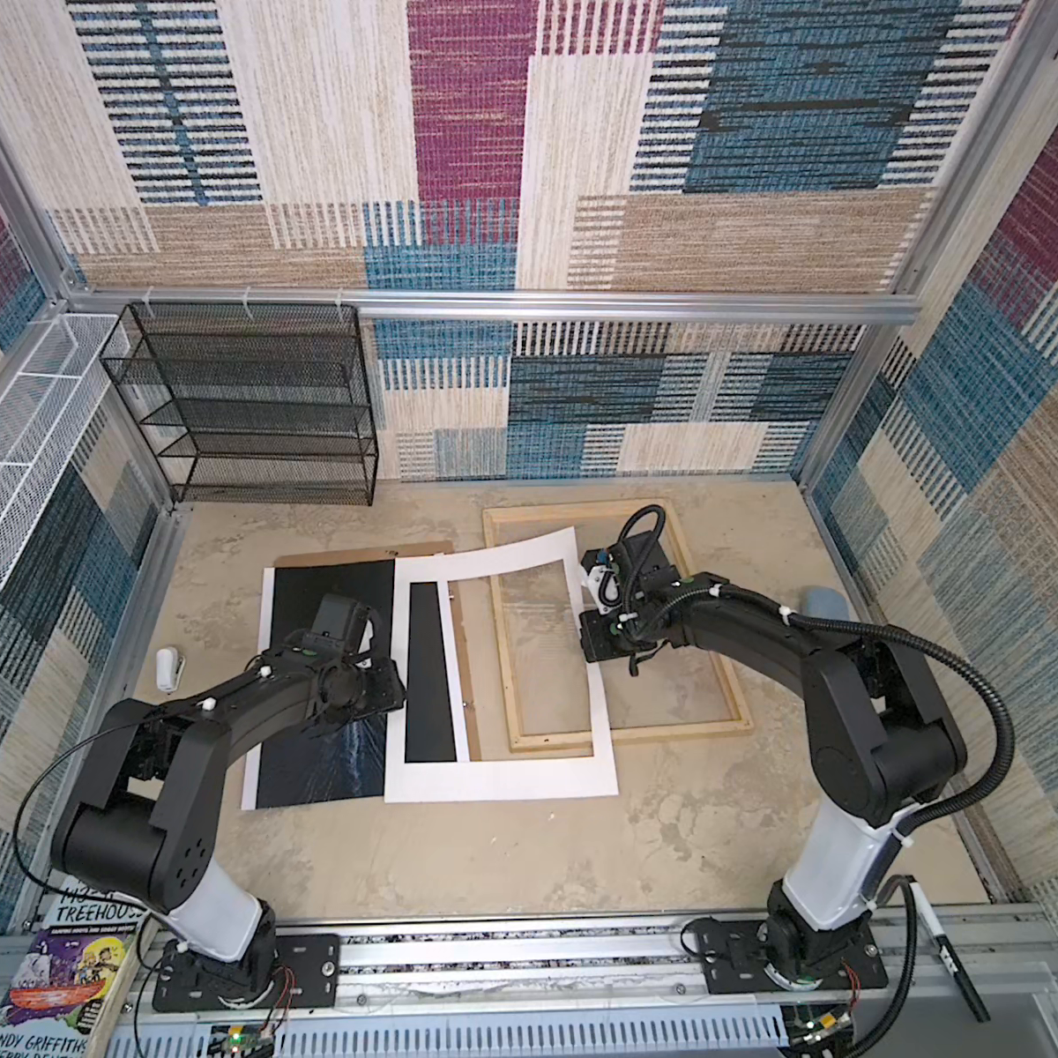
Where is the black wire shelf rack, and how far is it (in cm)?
(238, 403), 112.9 cm
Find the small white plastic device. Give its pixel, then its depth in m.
(169, 666), 0.964 m
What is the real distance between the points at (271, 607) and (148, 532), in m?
0.336
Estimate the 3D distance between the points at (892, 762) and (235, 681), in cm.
53.3
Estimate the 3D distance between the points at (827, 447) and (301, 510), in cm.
95.5
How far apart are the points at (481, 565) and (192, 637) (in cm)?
46.9
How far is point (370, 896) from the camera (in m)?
0.802
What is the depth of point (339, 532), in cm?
117.1
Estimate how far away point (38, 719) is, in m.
0.891
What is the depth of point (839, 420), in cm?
115.5
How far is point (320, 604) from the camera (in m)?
0.770
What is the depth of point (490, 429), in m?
1.190
